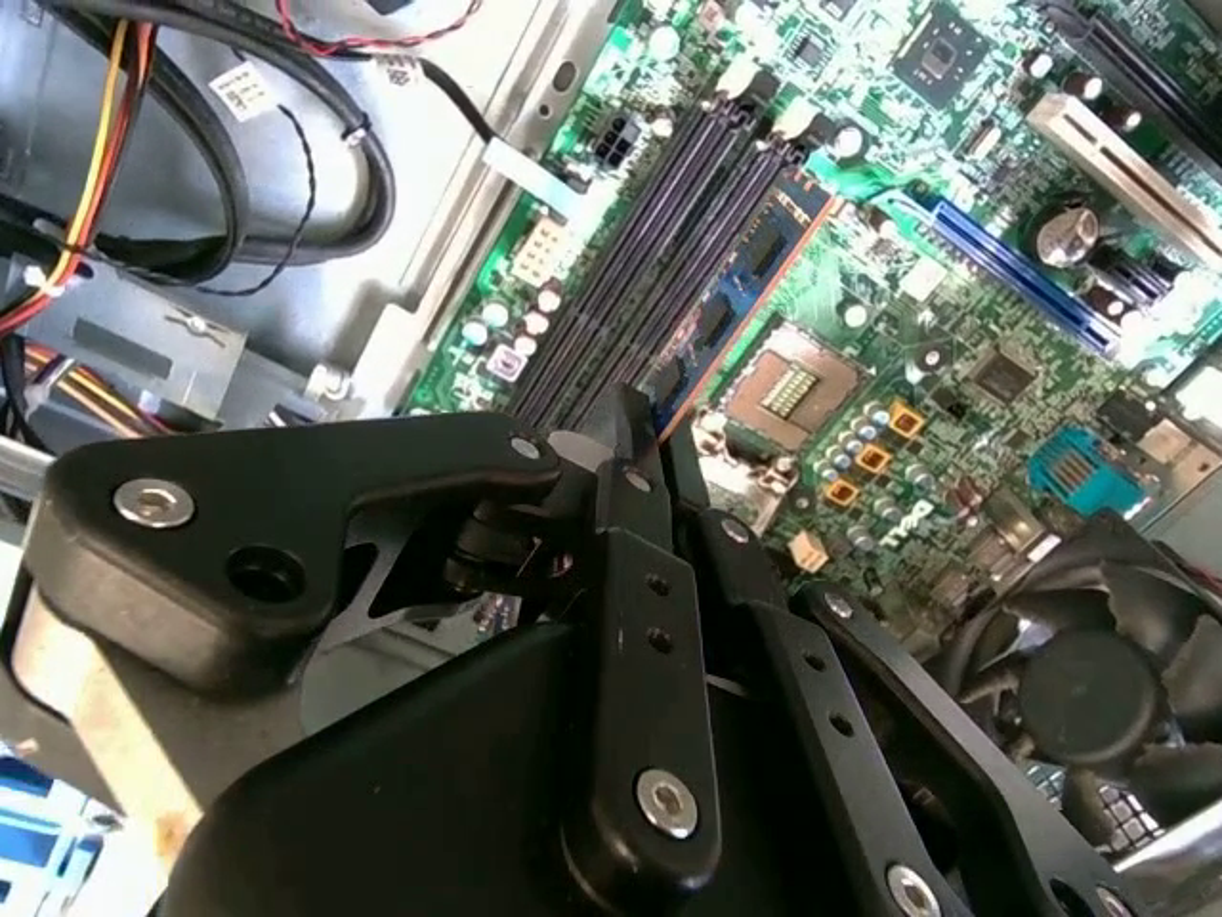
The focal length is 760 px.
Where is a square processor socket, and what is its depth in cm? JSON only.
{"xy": [795, 383], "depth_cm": 28.0}
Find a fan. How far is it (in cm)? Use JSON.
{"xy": [1104, 688], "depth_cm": 22.9}
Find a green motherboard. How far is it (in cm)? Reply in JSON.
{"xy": [936, 390], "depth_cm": 28.4}
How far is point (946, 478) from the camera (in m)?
0.306
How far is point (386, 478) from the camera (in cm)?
8.8
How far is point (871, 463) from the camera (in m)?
0.293
